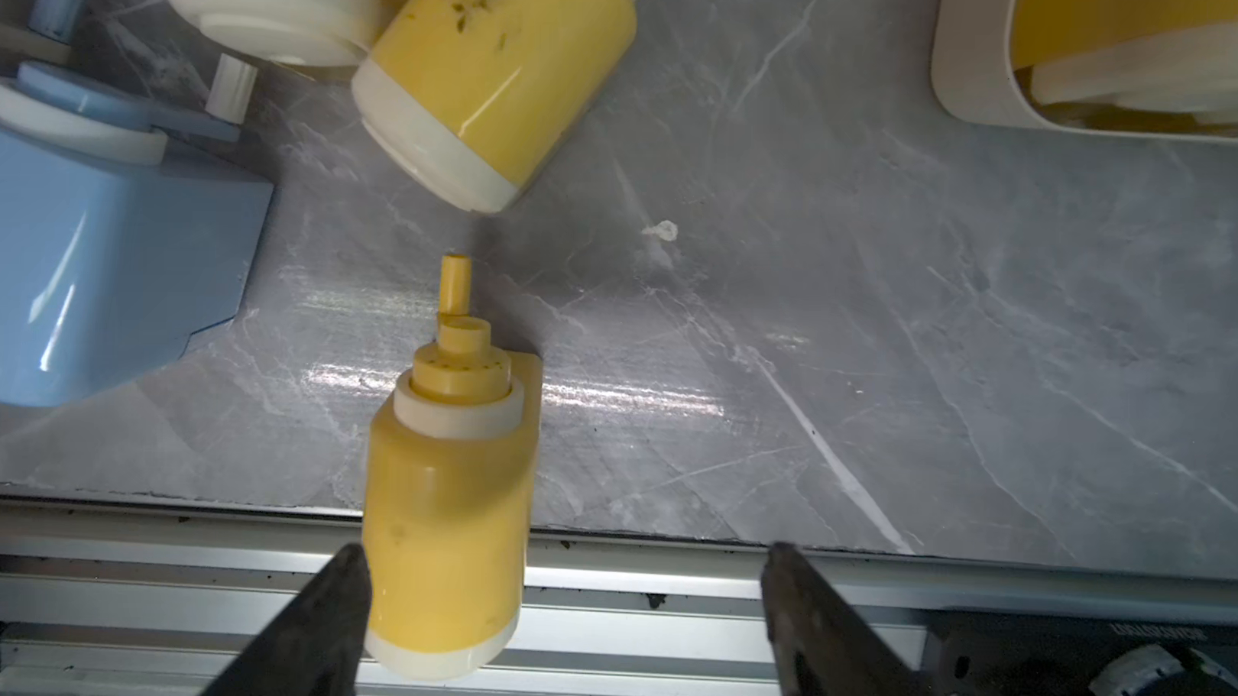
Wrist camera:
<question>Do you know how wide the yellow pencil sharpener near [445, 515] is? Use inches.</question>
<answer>approx. 1.7 inches</answer>
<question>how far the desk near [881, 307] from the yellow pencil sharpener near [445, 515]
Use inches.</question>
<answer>approx. 7.3 inches</answer>
